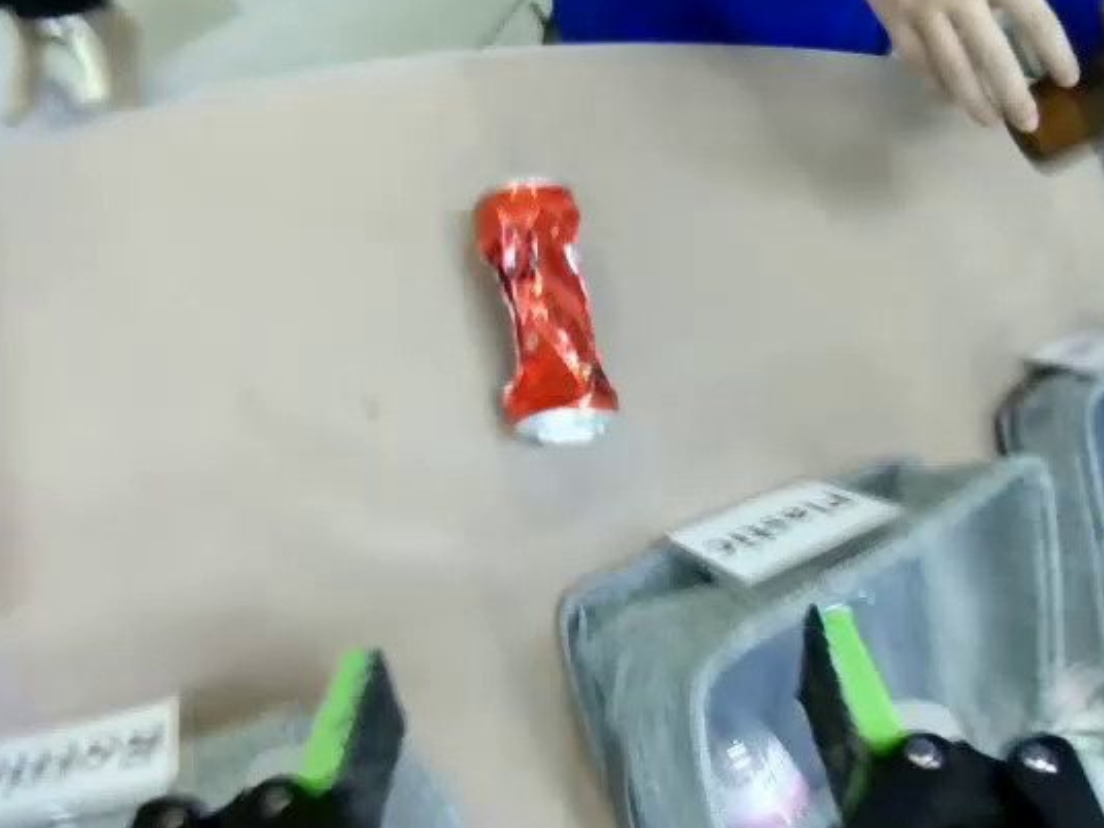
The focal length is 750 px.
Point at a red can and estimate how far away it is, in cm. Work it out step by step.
Location: (546, 312)
Opposite edges: (518, 181), (567, 442)
Size in the image = √((567 − 518)² + (442 − 181)²) = 266 px
True size ≈ 13.1 cm
Distance from the camera = focal length × true size ÷ size in the image = 750 × 13.1 ÷ 266 = 36.9 cm
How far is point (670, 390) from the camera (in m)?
0.42
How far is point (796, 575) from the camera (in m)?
0.33
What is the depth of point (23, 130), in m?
1.05
